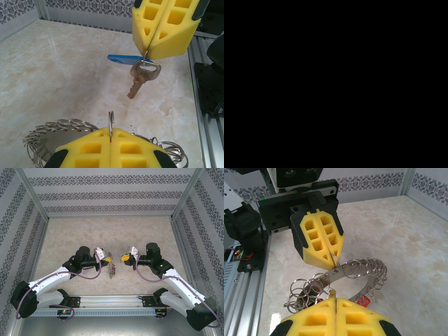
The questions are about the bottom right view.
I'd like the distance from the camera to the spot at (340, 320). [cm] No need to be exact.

about 6 cm

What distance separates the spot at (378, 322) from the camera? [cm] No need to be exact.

about 6 cm

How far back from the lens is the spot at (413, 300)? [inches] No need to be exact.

about 13 in

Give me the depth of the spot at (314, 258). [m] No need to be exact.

about 0.15 m

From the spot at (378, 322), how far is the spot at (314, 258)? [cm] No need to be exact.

about 10 cm

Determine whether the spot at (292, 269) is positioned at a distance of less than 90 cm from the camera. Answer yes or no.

yes

